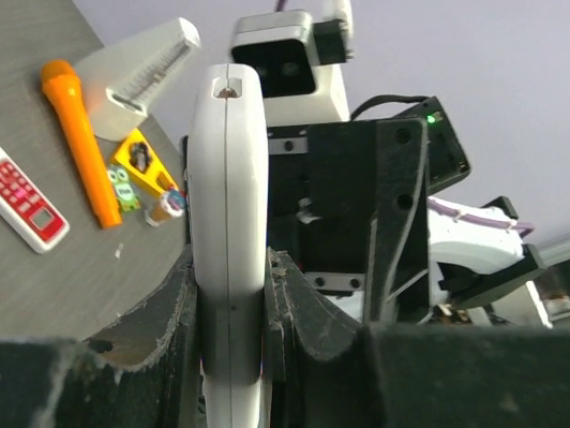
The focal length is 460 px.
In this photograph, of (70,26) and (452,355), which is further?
(70,26)

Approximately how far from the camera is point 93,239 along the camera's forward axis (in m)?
0.567

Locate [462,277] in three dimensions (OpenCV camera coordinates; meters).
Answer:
(0.204, 0.073, 0.556)

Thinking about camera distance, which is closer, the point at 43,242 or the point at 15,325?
the point at 15,325

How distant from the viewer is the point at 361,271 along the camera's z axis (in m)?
0.269

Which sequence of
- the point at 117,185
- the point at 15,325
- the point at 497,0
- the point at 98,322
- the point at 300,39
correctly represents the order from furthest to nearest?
the point at 497,0
the point at 117,185
the point at 98,322
the point at 15,325
the point at 300,39

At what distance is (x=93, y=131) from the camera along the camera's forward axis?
2.086ft

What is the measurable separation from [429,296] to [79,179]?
1.621ft

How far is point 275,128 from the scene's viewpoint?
10.43 inches

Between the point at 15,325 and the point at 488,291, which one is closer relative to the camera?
the point at 15,325

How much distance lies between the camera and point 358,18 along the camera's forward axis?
0.735m

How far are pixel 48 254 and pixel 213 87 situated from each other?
47.3cm

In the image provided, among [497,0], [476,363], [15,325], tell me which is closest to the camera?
[476,363]

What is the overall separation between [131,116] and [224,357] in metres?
0.601

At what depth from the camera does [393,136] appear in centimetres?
22.5

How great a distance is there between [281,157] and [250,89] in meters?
0.158

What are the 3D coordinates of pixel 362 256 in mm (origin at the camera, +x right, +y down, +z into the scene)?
(43, 24, 266)

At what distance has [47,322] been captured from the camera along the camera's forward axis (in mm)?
466

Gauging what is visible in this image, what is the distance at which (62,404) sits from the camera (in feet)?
0.100

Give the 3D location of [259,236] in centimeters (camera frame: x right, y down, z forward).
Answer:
(-0.6, 0.5, 10.3)

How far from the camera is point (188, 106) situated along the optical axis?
832 millimetres

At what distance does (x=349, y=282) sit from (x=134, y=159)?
50.8 centimetres

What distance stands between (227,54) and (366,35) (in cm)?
23.5
